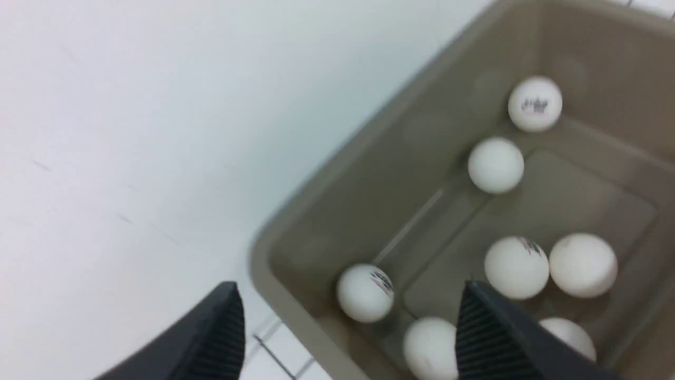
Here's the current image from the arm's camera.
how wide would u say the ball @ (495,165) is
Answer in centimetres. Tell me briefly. 4.0 cm or so.
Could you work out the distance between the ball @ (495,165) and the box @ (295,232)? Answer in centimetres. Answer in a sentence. They're about 15.6 cm apart.
